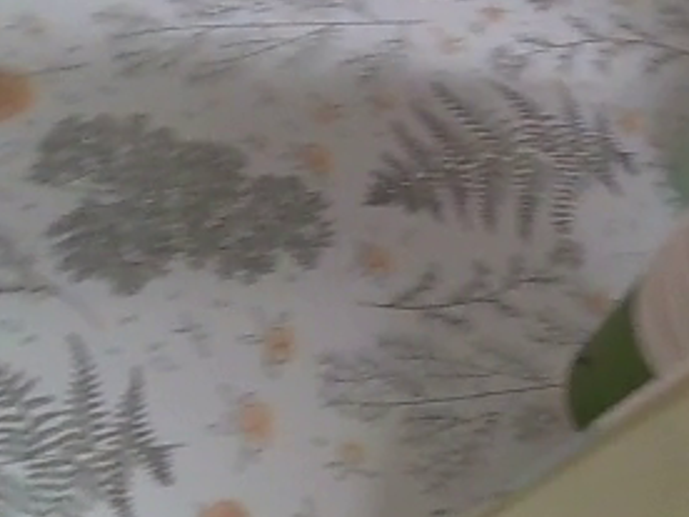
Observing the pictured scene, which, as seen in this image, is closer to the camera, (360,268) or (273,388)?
(273,388)

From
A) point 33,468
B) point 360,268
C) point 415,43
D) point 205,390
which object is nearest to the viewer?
point 33,468

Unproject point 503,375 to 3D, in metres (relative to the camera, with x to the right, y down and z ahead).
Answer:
(0.072, 0.053, 0.435)

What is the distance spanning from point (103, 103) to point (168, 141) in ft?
0.111

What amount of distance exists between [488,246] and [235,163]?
0.125 m

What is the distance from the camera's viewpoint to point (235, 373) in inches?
16.07

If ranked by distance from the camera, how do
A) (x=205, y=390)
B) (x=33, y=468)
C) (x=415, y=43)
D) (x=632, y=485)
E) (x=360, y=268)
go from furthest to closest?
(x=415, y=43) → (x=360, y=268) → (x=205, y=390) → (x=33, y=468) → (x=632, y=485)

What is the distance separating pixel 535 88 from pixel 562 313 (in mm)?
136

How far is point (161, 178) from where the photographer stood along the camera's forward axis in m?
0.443

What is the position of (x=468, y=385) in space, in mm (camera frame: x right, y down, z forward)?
(55, 56, 429)

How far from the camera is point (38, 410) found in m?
0.383

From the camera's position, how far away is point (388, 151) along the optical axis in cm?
48.0

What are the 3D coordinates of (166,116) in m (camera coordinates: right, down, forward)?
(-0.081, -0.066, 0.459)

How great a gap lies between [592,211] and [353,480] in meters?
0.194

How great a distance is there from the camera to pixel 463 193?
47.8cm

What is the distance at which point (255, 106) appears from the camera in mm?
473

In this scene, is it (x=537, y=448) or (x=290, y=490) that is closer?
(x=290, y=490)

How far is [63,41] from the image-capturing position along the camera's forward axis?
466 millimetres

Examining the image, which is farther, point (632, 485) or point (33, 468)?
point (33, 468)

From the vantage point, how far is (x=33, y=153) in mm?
434

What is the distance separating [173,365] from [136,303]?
0.031 meters

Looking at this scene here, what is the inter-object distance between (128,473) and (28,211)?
11.9 centimetres

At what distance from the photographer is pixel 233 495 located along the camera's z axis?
0.384 metres
